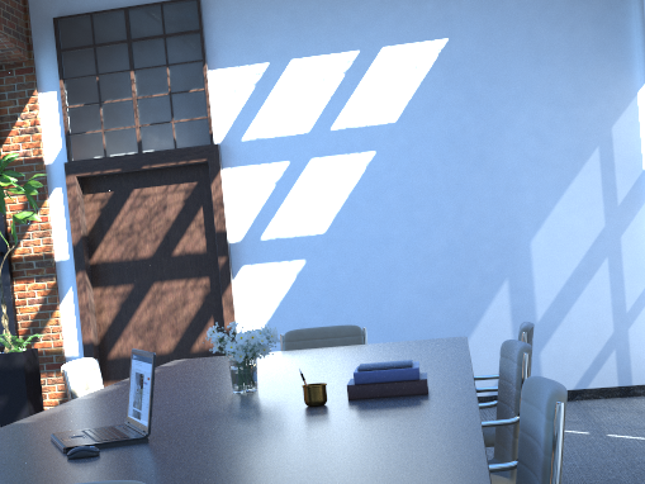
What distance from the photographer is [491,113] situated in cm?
951

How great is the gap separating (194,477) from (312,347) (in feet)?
14.3

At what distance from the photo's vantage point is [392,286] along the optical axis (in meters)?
9.58

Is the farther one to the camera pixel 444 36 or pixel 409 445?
pixel 444 36

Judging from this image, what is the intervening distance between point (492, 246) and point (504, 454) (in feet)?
16.0

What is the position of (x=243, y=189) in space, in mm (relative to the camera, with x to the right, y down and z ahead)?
(-681, -452, 9732)

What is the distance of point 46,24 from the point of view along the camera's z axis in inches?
392

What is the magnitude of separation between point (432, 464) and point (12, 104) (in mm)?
8006

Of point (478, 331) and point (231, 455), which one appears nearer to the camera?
point (231, 455)

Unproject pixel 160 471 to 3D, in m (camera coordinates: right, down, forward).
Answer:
(-0.43, 0.61, 2.93)

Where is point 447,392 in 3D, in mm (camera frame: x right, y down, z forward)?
(458, 551, 4133)

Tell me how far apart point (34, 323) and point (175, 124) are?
2.18m

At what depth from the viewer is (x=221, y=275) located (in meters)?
9.66

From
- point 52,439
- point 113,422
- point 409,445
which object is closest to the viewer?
point 409,445

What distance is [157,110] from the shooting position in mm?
9775

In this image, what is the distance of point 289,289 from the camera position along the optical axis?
31.8ft

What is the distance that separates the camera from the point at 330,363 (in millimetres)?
5790

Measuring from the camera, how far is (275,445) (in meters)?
3.22

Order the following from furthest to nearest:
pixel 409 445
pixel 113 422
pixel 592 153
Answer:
pixel 592 153, pixel 113 422, pixel 409 445

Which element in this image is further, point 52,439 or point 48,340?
point 48,340

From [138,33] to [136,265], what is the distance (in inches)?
79.3

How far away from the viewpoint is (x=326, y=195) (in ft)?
31.7

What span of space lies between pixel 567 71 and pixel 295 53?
2.23m
